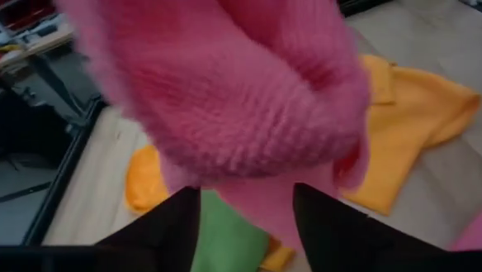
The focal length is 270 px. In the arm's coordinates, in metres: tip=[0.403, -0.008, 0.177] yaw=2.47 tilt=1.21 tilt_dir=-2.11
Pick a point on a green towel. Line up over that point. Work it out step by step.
Green towel: at (222, 247)
Going straight down, the gripper lands at: (252, 197)
Gap right in the image ≈ -0.071 m
Gap up in the image ≈ 0.064 m (measured parallel to the ground, though from here the point appears below the landing spot)
Image right, in the arm's axes = (cos(yaw), sin(yaw)) = (cos(2.47), sin(2.47)) = (-0.783, 0.622)
Image up, in the arm's axes = (-sin(yaw), cos(yaw)) = (-0.622, -0.783)
Move = gap right · image right + gap up · image up = -0.071 · (-0.783, 0.622) + 0.064 · (-0.622, -0.783) = (0.016, -0.094) m
Goal = tip + move = (0.403, -0.008) + (0.016, -0.094) = (0.419, -0.102) m
Distance to move = √(0.016² + (-0.094)²) = 0.095 m
Lined up already (within 0.02 m)? 0.095 ≥ 0.02, so no
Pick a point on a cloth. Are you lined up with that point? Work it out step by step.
Cloth: at (234, 107)
Going straight down, the gripper lands at: (252, 197)
Gap right in the image ≈ 0.005 m (measured parallel to the ground, though from here the point appears left of the landing spot)
Gap up in the image ≈ 0.014 m
Image right, in the arm's axes = (cos(yaw), sin(yaw)) = (cos(2.47), sin(2.47)) = (-0.783, 0.622)
Image up, in the arm's axes = (-sin(yaw), cos(yaw)) = (-0.622, -0.783)
Move = gap right · image right + gap up · image up = 0.005 · (-0.783, 0.622) + 0.014 · (-0.622, -0.783) = (-0.013, -0.008) m
Goal = tip + move = (0.403, -0.008) + (-0.013, -0.008) = (0.390, -0.016) m
Distance to move = √((-0.013)² + (-0.008)²) = 0.015 m
Lined up (within 0.02 m)? 0.015 < 0.02, so yes
